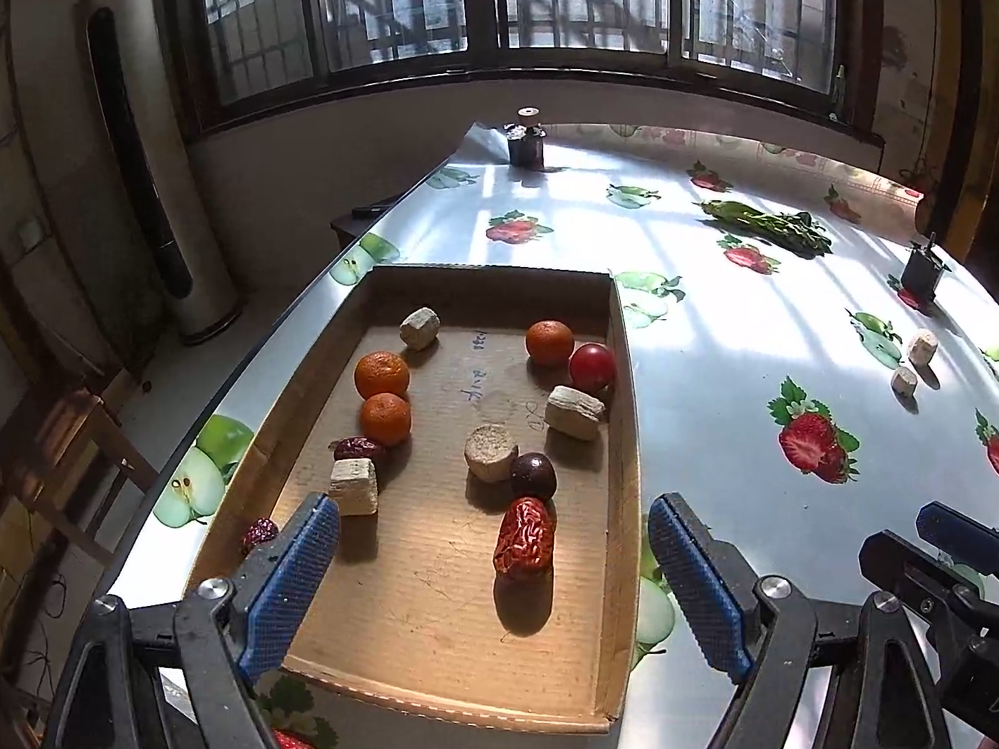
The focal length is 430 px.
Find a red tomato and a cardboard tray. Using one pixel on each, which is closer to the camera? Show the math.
Red tomato: at (592, 368), depth: about 26.9 cm
Cardboard tray: at (412, 622), depth: about 18.2 cm
Comparison: 18.2 < 26.9
Answer: cardboard tray
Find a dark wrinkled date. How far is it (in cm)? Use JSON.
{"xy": [525, 540], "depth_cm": 18.5}
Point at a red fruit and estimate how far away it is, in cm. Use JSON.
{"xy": [807, 437], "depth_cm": 24.0}
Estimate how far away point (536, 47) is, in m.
1.12
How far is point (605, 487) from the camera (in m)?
0.23
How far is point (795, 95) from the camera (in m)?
0.93
